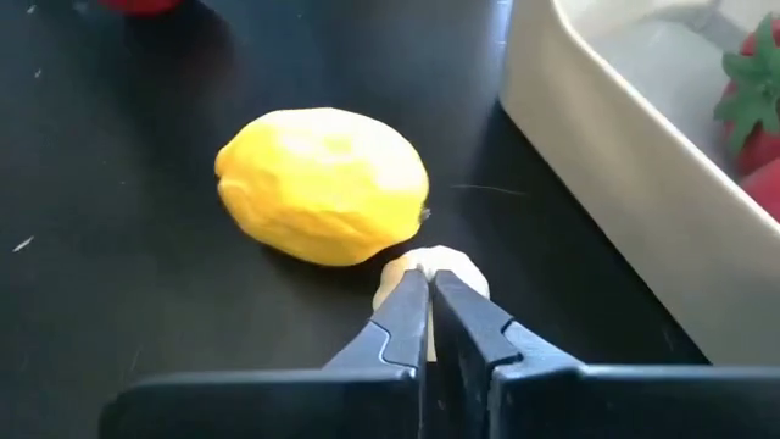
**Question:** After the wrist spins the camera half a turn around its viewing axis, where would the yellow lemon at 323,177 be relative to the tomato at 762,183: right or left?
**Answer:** right

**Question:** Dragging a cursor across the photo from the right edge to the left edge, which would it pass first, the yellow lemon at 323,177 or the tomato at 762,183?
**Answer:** the tomato

